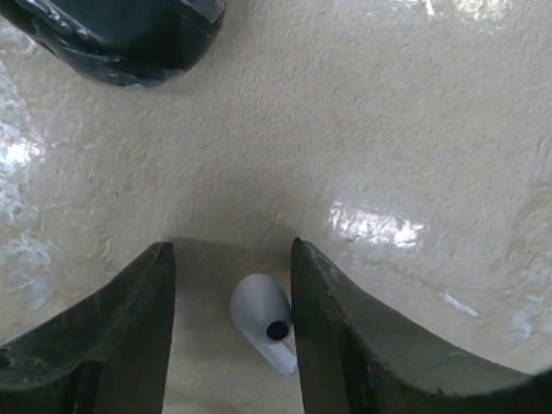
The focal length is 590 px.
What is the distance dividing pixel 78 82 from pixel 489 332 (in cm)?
12.6

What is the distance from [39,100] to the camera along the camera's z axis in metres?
0.134

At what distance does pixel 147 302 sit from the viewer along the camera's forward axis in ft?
0.342

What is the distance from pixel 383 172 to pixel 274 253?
3.4 cm

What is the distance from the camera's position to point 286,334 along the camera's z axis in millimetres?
155

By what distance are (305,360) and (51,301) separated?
7.4cm

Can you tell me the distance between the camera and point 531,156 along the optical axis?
150mm

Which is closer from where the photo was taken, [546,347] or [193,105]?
[193,105]

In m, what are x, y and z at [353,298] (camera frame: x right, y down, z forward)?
(0.013, 0.016, 0.104)

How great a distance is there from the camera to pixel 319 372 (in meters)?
0.100

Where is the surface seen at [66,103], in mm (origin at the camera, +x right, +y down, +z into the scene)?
(-50, -24, 135)

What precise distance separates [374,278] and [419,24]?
6.5 centimetres

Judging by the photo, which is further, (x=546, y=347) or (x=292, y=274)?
(x=546, y=347)

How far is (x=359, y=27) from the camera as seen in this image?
135mm

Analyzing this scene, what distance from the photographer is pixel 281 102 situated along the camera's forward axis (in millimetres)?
139

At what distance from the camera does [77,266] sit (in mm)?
149

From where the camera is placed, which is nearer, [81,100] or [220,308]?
[81,100]

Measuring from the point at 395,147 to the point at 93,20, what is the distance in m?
0.077

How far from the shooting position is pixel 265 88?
5.44 inches

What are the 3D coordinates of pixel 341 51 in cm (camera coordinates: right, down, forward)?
(1.5, -3.6, 13.7)
